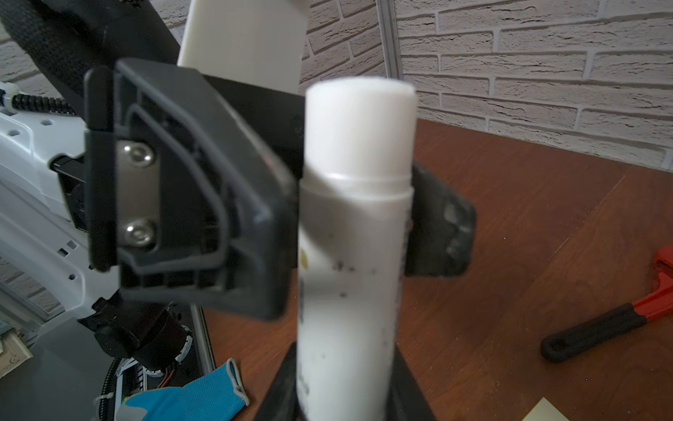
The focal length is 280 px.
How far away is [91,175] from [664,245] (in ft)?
1.84

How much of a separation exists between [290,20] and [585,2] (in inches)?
23.21

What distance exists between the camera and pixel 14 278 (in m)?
0.55

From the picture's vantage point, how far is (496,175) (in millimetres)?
538

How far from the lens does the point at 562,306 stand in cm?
33.3

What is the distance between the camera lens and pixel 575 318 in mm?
319

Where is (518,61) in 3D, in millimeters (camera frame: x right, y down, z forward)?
(381, -292, 559)

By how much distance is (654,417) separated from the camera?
0.811 feet

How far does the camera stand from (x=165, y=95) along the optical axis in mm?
62

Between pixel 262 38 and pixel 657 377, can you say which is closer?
pixel 262 38

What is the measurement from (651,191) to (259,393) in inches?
24.73

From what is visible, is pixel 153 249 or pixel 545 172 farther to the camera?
pixel 545 172

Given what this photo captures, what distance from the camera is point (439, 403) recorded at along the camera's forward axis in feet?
0.98

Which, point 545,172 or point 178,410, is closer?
point 178,410

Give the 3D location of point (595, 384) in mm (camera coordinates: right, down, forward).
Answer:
(253, 158, 273)

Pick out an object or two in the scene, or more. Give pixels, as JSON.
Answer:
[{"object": "glue stick", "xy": [354, 256]}]

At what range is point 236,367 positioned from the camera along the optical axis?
385 millimetres

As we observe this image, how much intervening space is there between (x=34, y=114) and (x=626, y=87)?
76.9 cm
